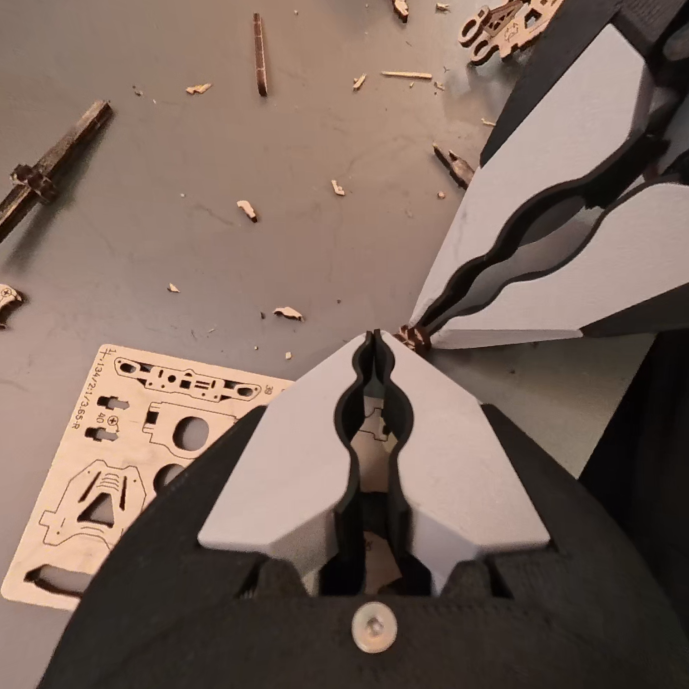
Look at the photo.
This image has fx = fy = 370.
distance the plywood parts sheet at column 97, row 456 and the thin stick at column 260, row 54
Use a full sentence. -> Measured in 3D, the distance from the plywood parts sheet at column 97, row 456 to the thin stick at column 260, row 54 is 20.1 centimeters.
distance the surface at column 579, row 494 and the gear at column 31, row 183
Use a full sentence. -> Measured in 3D, the distance from the surface at column 579, row 494 to the gear at column 31, row 183 is 21.9 centimeters.
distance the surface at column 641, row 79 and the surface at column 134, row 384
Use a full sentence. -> Measured in 3D, the distance from the surface at column 641, row 79 to the surface at column 134, row 384 is 18.0 centimeters.
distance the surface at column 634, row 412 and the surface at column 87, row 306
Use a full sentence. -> Measured in 3D, the distance from the surface at column 634, row 412 to the surface at column 87, row 306 is 25.1 centimeters.
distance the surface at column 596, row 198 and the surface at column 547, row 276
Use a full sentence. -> Measured in 3D, the distance from the surface at column 596, row 198 to the surface at column 547, row 276 is 2.9 centimeters.
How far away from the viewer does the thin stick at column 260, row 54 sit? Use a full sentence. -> In this image, the depth of the thin stick at column 260, row 54 is roughly 20.0 centimeters.
